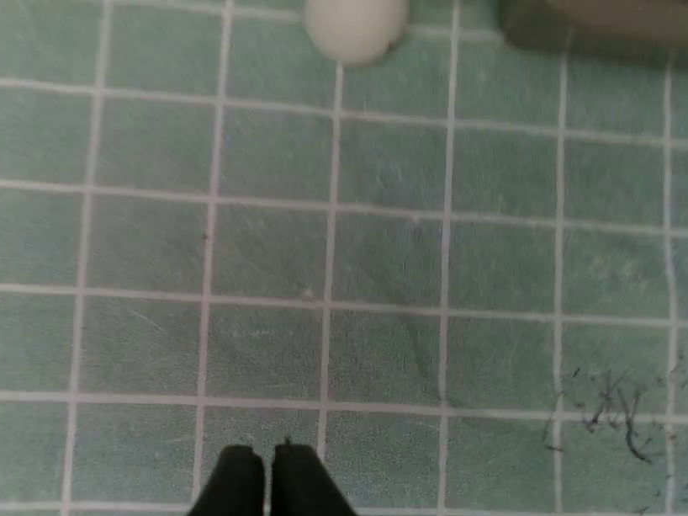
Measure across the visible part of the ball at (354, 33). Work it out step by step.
Physical size ~ 3.8 cm
Endpoints: (308, 33), (404, 33)
Apparent size = 404 - 308 = 96 px
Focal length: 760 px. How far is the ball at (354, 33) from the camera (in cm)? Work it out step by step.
Depth = focal length * physical size / apparent size = 760 * 3.8 / 96 = 30.1 cm
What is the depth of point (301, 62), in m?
0.310
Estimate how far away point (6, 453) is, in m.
0.277
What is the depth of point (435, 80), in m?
0.317
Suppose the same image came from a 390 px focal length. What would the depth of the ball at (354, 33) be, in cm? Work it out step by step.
Depth = focal length * physical size / apparent size = 390 * 3.8 / 96 = 15.4 cm
